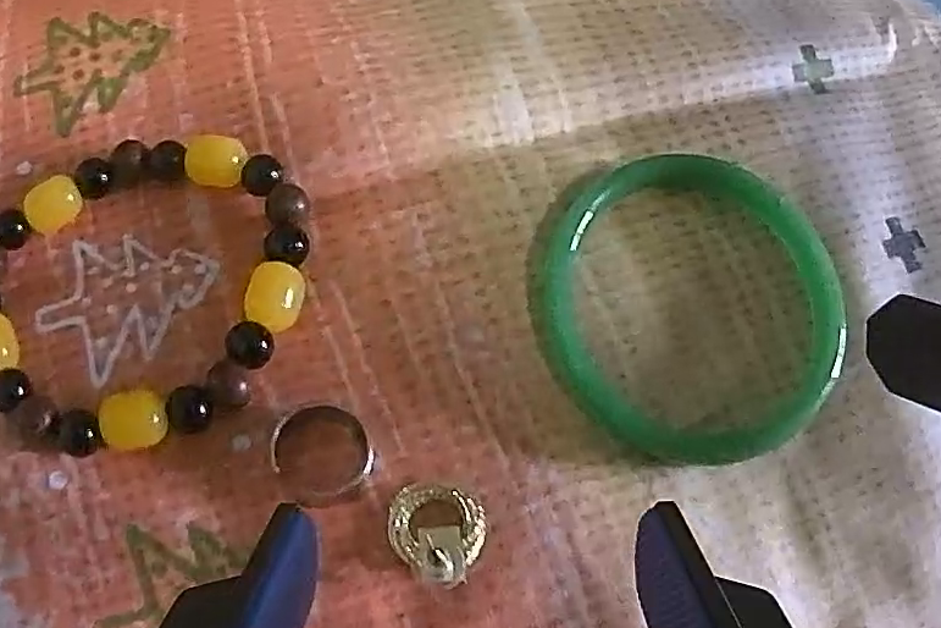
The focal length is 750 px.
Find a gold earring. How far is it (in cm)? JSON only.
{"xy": [435, 549], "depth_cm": 14.0}
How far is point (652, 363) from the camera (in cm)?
16.0
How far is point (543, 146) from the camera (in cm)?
17.4
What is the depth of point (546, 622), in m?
0.138
